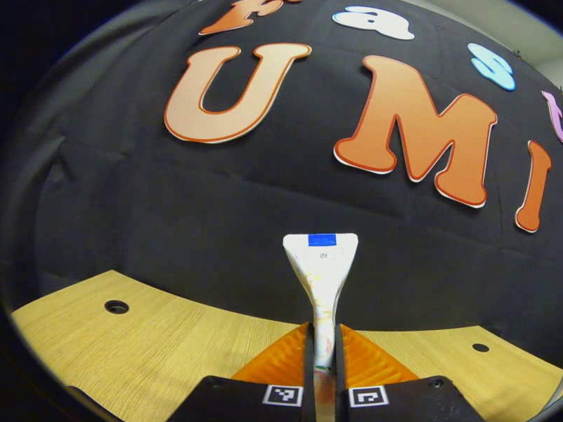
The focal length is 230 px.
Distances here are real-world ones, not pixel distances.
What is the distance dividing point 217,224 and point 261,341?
0.278 metres

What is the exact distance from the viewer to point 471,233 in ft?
1.223

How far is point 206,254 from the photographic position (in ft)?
1.458

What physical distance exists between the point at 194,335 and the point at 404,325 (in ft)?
1.544

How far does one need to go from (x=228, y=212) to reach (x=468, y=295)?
2.026 ft

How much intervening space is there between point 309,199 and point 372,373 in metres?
0.357

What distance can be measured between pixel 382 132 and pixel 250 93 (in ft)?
0.911

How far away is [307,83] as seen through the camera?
38.5 centimetres

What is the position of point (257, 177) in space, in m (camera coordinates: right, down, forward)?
(-0.046, -0.070, 0.415)

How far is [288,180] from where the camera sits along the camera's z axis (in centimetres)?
40.7

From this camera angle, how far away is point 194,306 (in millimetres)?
450

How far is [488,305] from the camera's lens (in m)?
0.375

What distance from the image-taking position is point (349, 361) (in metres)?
0.077

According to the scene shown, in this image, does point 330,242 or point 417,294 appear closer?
point 330,242

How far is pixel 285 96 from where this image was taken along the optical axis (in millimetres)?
394

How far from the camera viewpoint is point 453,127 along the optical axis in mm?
346

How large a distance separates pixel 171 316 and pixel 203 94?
1.775ft

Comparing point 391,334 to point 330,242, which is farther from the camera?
point 391,334

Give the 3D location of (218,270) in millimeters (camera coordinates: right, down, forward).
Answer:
(-135, 138, 446)

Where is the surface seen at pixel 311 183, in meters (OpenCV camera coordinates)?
(0.054, -0.057, 0.402)
